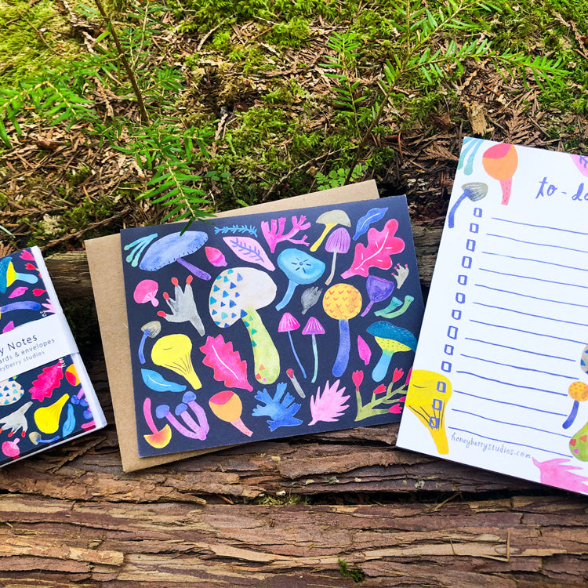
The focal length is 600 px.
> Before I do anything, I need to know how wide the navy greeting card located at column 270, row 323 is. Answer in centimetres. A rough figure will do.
14 cm
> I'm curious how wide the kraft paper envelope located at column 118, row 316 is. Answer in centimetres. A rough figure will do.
16 cm
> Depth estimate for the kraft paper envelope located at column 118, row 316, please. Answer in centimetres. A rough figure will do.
29 cm
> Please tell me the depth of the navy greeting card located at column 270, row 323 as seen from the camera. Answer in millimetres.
288 mm
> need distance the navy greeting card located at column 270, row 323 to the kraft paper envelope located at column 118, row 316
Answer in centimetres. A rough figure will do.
7 cm
